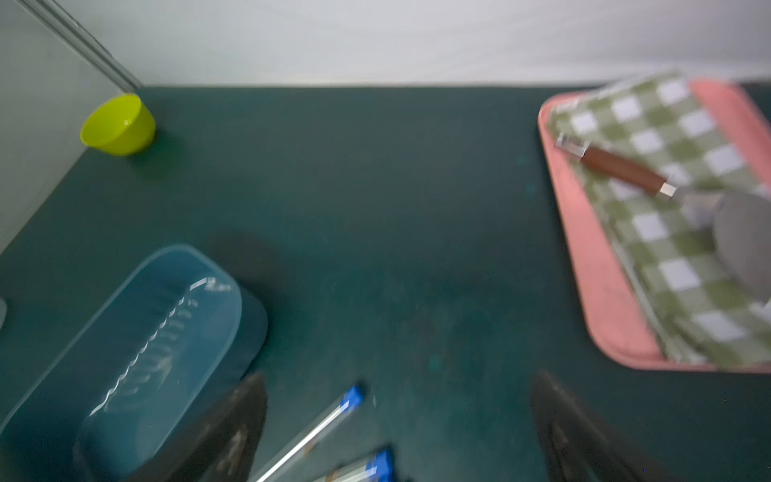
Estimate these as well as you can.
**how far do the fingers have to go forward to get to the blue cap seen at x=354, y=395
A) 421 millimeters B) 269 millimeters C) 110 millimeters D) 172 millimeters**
C

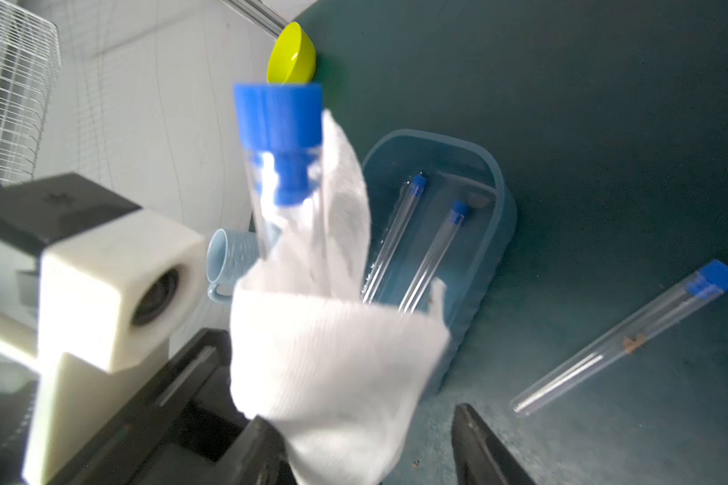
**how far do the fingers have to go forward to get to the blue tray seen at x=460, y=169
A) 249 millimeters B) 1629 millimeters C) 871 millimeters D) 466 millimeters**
A

